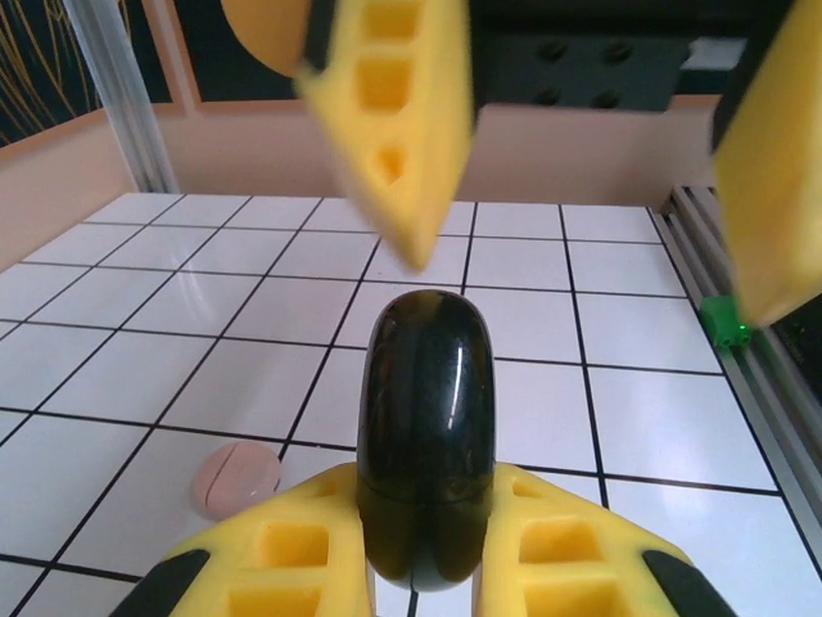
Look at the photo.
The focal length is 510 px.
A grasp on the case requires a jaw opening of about 19 millimetres.
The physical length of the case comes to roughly 45 millimetres.
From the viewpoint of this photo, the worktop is 334 millimetres away.
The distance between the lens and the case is 66 millimetres.
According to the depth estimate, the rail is 374 millimetres from the camera.
